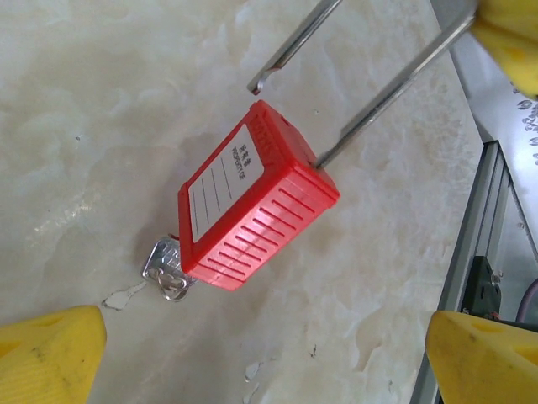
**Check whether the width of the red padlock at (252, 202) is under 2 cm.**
nope

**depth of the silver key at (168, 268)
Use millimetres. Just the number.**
129

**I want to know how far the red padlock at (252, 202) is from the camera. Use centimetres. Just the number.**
8.5

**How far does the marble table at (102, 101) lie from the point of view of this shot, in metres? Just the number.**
0.123

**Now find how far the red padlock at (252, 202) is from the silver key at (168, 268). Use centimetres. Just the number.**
6.1

